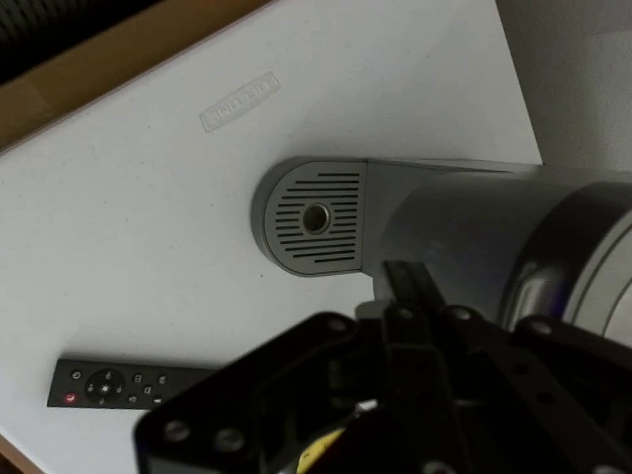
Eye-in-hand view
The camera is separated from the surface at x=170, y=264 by 41.1 cm.
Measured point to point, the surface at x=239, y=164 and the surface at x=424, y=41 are 23.4 cm apart.
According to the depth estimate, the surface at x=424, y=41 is 49.1 cm from the camera.
